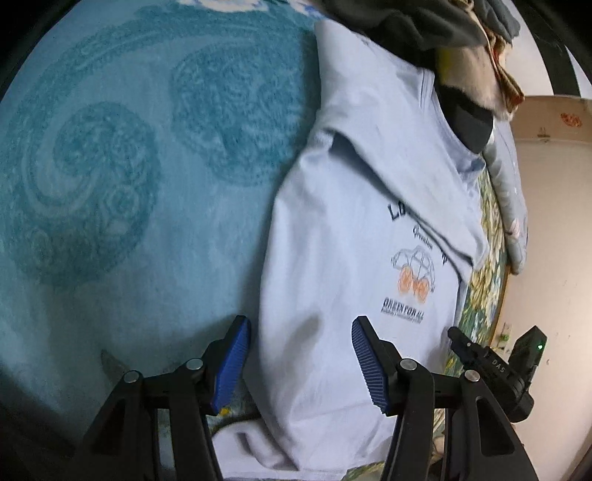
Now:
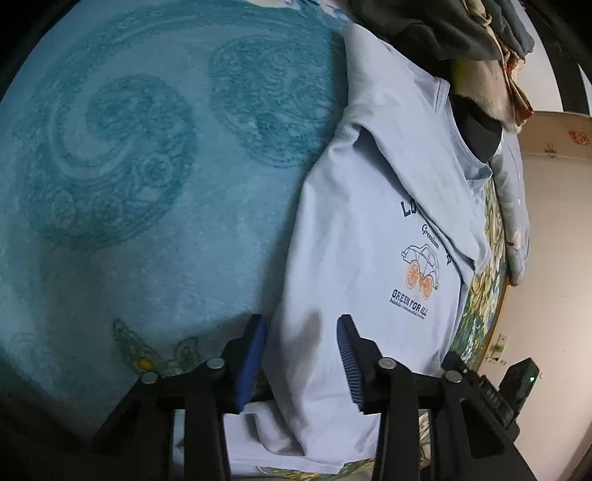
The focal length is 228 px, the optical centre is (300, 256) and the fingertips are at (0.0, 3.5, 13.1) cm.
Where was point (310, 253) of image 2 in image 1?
[287, 273]
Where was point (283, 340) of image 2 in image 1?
[265, 361]
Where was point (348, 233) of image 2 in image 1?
[328, 247]
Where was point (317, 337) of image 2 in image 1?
[301, 357]
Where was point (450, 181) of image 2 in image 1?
[440, 178]
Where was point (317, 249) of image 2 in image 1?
[294, 268]
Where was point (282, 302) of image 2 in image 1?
[260, 326]
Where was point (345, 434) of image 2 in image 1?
[342, 446]
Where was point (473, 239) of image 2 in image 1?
[469, 235]
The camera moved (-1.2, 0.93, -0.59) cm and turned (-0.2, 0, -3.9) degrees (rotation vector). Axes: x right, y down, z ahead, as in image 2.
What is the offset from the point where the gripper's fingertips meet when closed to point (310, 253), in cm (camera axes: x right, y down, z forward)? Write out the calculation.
Same point in image 1: (287, 273)
Lens distortion: small
Without the rotation = (287, 273) rotated by (0.2, 0, 3.9) degrees = (286, 271)
Parallax in x = 286 − 310 = -24 px
Pixels from centre = 286 − 300 = -14 px
Depth = (focal length × move right − pixels from centre × move ahead) ÷ parallax = (228 × (-1.2) − (-14) × (-0.59)) ÷ (-24) = (-273.6 − 8.26) ÷ (-24) = -281.86 ÷ (-24) = 11.7 cm
Right of the camera = (x − centre x) × depth ÷ focal length = (310 − 300) × 11.7 ÷ 228 = 0.5 cm
Down from the camera = (y − centre y) × depth ÷ focal length = (253 − 256) × 11.7 ÷ 228 = -0.2 cm
From the fingertips = (right, down, depth) − fingertips = (0.5, -0.2, 11.7) − (0.0, 3.5, 13.1) = (0.5, -3.7, -1.4) cm
Would closing now pinch that exact spot? no
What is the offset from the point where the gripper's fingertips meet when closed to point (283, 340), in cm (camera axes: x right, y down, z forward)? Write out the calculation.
Same point in image 1: (265, 361)
Lens distortion: small
Without the rotation = (265, 361) rotated by (0.2, 0, 3.9) degrees = (258, 357)
Parallax in x = 258 − 283 = -25 px
Pixels from centre = 258 − 300 = -42 px
Depth = (focal length × move right − pixels from centre × move ahead) ÷ parallax = (228 × (-1.2) − (-42) × (-0.59)) ÷ (-25) = (-273.6 − 24.78) ÷ (-25) = -298.38 ÷ (-25) = 11.9 cm
Right of the camera ≈ -0.9 cm
Down from the camera ≈ 4.7 cm
From the fingertips = (right, down, depth) − fingertips = (-0.9, 4.7, 11.9) − (0.0, 3.5, 13.1) = (-0.9, 1.2, -1.2) cm
Would closing now pinch that exact spot? yes
